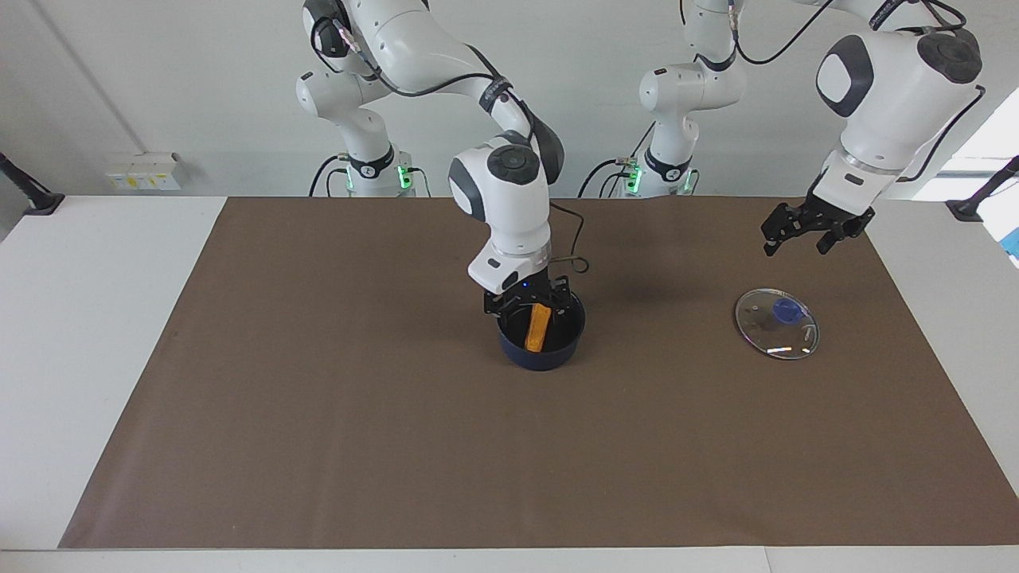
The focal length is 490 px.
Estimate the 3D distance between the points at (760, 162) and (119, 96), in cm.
239.6
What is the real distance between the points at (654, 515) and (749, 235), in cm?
70.3
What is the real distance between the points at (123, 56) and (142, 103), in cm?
18.5
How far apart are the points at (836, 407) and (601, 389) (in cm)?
44.3
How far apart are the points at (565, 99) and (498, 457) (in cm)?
132.7
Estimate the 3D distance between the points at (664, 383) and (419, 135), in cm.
134.5
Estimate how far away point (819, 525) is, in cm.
80.3
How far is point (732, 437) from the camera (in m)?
0.883
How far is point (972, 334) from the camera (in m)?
1.029
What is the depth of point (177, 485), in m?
0.825
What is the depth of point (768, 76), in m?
1.681
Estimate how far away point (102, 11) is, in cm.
146.0
